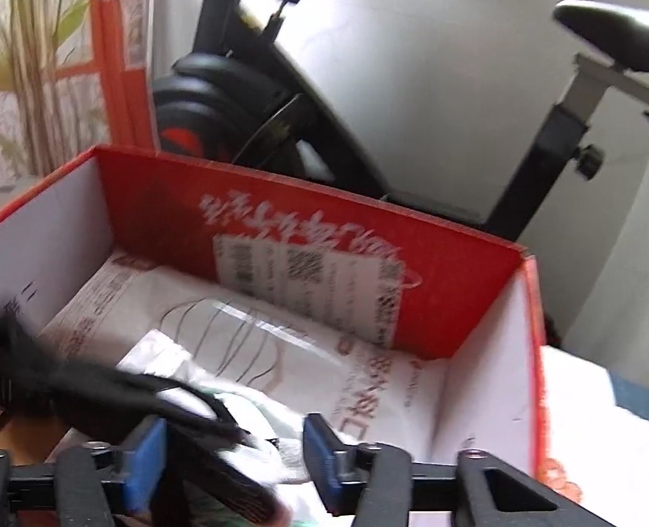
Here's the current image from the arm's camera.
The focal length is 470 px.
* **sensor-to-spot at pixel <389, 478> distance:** 3.5 inches
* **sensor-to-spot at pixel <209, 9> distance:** 27.8 inches
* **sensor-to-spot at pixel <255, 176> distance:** 11.3 inches
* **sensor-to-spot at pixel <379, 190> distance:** 30.8 inches
